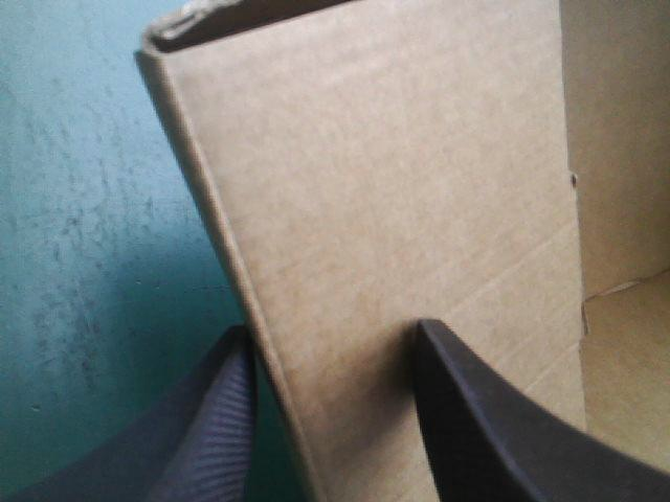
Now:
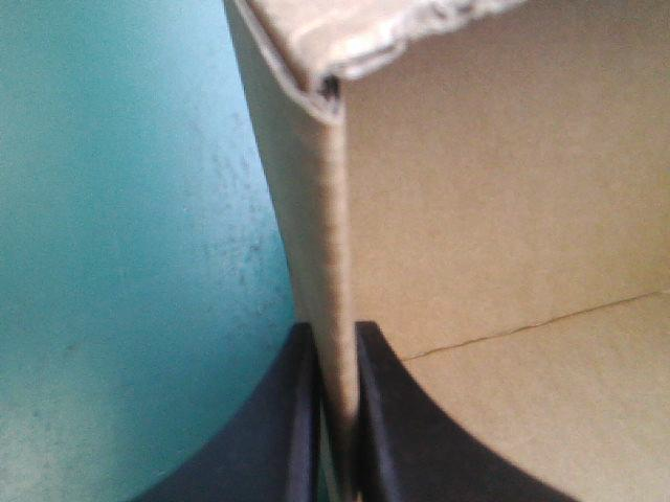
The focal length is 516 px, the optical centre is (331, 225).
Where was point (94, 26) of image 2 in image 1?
out of view
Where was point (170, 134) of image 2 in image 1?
out of view
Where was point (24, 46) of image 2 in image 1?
out of view
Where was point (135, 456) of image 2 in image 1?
out of view
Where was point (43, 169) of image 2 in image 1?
out of view
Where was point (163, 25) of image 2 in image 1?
out of view
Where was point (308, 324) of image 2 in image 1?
on the gripper
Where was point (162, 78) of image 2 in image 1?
out of view
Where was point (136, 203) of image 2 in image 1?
out of view
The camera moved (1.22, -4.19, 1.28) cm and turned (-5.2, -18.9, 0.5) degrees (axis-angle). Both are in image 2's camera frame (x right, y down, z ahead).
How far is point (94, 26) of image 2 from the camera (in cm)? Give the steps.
Match in image 1: out of view, so can't triangulate
Depth ≈ 32.2 cm
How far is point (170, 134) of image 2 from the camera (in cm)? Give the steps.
Match in image 1: out of view, so can't triangulate
Depth ≈ 31.3 cm
